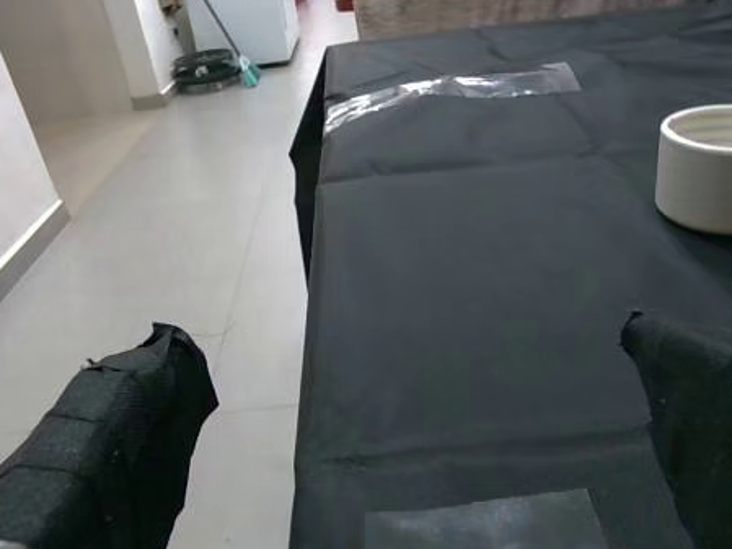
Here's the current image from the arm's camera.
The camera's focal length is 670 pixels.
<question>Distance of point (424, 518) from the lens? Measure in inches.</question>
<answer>6.8 in</answer>
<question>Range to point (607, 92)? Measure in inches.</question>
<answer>17.9 in</answer>
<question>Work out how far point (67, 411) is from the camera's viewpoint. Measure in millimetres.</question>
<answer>74 mm</answer>
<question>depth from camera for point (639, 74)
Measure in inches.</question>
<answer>18.9 in</answer>
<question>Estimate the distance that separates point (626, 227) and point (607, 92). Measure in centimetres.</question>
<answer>20.0 cm</answer>
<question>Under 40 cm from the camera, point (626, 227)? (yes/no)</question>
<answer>yes</answer>
